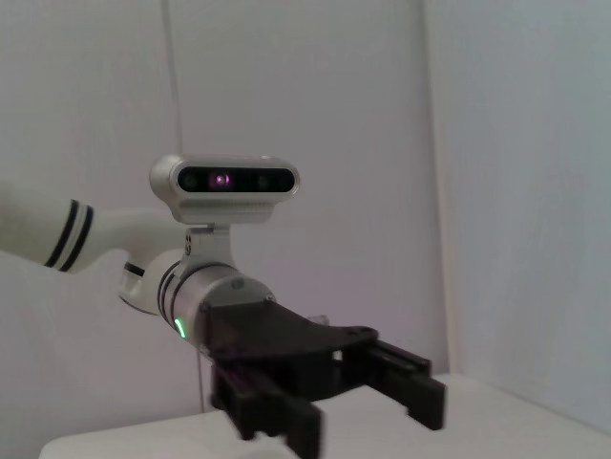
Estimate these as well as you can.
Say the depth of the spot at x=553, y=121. ~641 mm
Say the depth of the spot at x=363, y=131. ~808 mm
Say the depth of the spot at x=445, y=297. ~843 mm
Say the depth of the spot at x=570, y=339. ~646 mm
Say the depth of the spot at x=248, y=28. ~752 mm
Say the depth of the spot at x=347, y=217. ~805 mm
